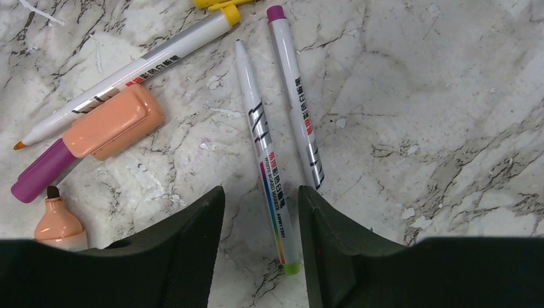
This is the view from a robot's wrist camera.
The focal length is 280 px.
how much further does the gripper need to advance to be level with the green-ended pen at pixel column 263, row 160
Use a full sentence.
The gripper's remaining advance to be level with the green-ended pen at pixel column 263, row 160 is 1.1 cm.
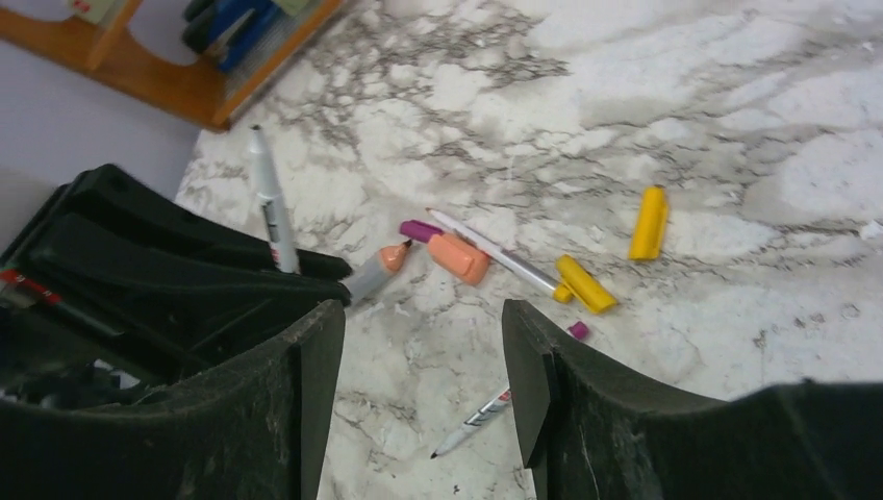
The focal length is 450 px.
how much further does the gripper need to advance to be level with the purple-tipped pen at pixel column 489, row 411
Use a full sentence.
The gripper's remaining advance to be level with the purple-tipped pen at pixel column 489, row 411 is 2.1 cm.
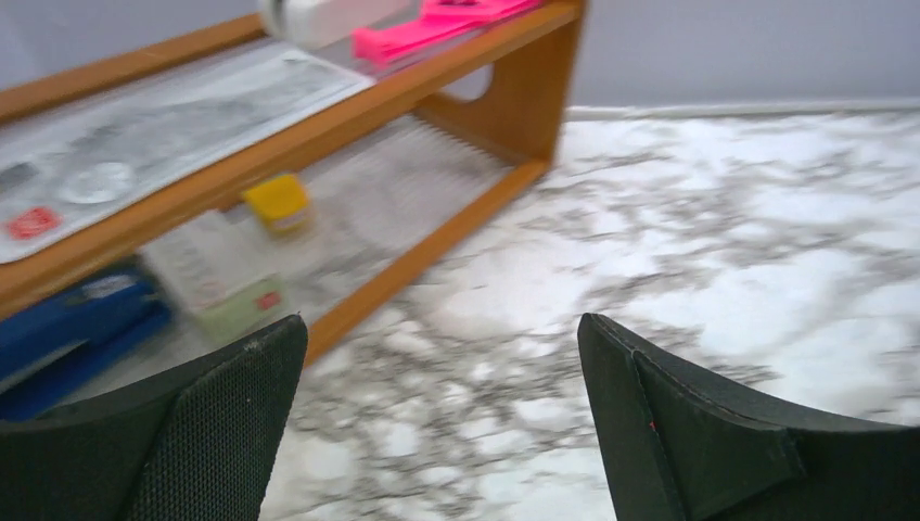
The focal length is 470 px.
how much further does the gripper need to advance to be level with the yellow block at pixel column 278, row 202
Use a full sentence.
The gripper's remaining advance to be level with the yellow block at pixel column 278, row 202 is 19.6 cm.
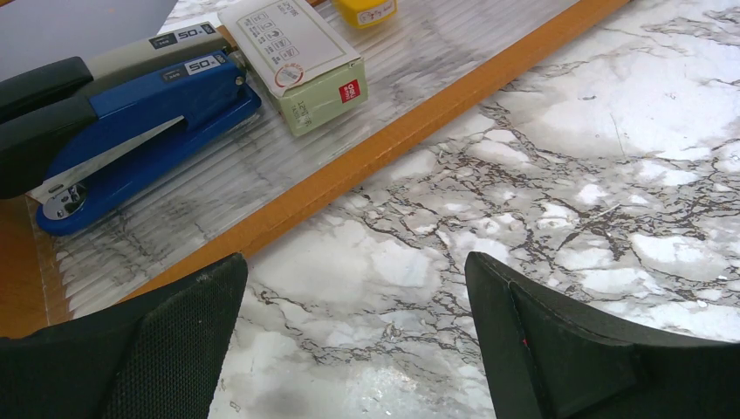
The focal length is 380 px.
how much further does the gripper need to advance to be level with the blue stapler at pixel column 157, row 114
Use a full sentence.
The gripper's remaining advance to be level with the blue stapler at pixel column 157, row 114 is 10.6 cm.
